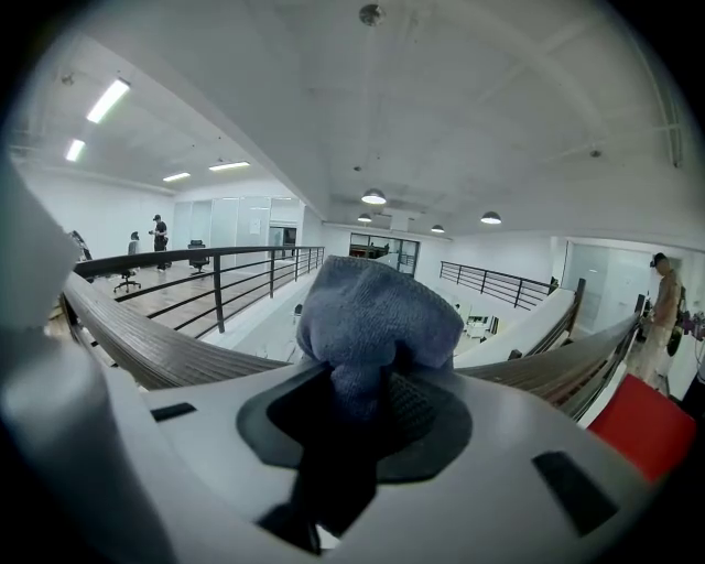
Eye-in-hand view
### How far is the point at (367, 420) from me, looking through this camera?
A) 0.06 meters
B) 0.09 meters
B) 0.09 meters

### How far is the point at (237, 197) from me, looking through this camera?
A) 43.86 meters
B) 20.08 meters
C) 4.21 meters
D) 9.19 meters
C) 4.21 meters

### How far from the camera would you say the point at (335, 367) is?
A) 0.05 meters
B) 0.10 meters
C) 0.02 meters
B) 0.10 meters

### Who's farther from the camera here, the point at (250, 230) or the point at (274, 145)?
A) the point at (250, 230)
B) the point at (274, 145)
A) the point at (250, 230)

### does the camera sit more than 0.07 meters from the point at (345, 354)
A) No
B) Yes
B) Yes

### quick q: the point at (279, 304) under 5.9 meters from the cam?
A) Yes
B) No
A) Yes

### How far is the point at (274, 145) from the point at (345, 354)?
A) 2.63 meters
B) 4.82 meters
A) 2.63 meters

